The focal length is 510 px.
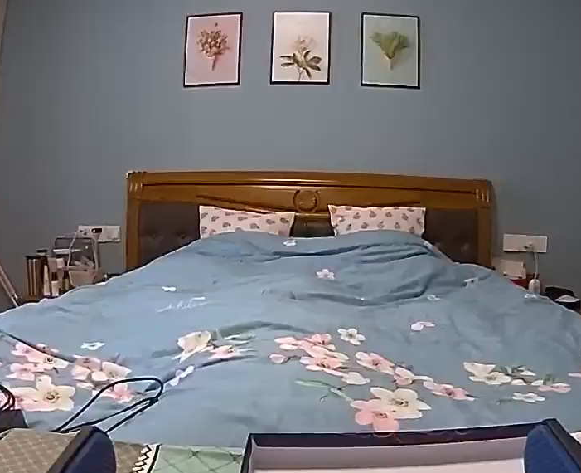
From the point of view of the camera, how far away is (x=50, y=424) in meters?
0.67

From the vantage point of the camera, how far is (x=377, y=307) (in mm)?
1451

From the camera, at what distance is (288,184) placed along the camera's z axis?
2.42 metres

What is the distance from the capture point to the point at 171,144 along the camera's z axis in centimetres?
252.4

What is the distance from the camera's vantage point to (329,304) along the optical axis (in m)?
1.38

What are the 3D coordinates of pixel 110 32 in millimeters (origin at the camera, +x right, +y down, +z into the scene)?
(-984, -1122, 2516)

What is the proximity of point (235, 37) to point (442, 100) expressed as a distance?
108.5 cm

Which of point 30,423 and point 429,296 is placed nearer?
point 30,423

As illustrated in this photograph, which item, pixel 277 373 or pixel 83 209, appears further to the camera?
pixel 83 209

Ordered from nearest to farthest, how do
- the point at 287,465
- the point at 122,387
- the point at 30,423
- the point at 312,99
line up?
the point at 287,465 → the point at 30,423 → the point at 122,387 → the point at 312,99

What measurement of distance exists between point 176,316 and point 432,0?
211.8cm

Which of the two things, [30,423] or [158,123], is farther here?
[158,123]

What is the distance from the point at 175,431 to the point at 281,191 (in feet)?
6.18

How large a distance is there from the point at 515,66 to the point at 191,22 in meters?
1.69

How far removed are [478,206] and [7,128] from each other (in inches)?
102.23

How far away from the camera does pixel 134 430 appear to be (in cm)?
59.9

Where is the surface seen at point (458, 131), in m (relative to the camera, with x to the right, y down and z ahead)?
(0.831, -0.535, 2.422)

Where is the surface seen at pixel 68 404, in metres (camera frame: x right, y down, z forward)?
(-0.370, 0.267, 0.752)

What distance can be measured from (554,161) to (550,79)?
446 millimetres

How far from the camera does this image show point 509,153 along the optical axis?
241.0cm

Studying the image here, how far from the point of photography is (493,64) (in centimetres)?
238.6

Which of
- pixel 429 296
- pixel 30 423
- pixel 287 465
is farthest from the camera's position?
pixel 429 296

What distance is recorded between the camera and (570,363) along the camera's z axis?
965mm
